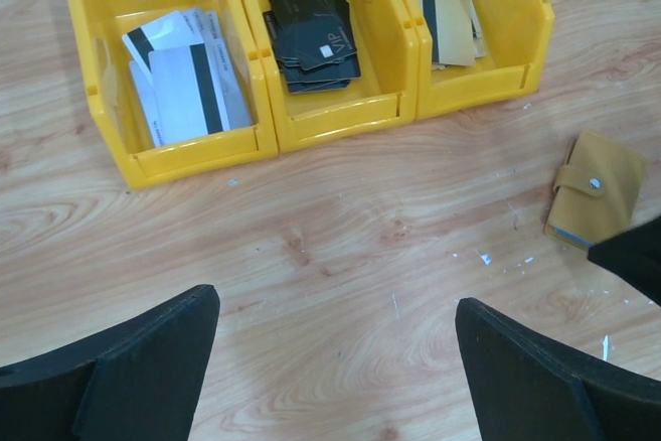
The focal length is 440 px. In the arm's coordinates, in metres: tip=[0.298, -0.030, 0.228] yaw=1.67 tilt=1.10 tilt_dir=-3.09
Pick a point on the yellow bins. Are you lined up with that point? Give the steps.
Yellow bins: pixel (198, 156)
Where the gripper would land, going straight down: (304, 325)
Offset right in the image ≈ -0.087 m
Offset up in the image ≈ 0.123 m
Image right, in the arm's axes = (cos(yaw), sin(yaw)) = (cos(1.67), sin(1.67)) = (-0.099, 0.995)
Image up, in the arm's axes = (-sin(yaw), cos(yaw)) = (-0.995, -0.099)
Move = offset right × image right + offset up × image up = -0.087 × (-0.099, 0.995) + 0.123 × (-0.995, -0.099) = (-0.114, -0.099) m
Goal = tip + move = (0.298, -0.030) + (-0.114, -0.099) = (0.184, -0.129) m
Length of the move = √((-0.114)² + (-0.099)²) = 0.151 m
Lined up (within 0.02 m)? 0.151 ≥ 0.02, so no
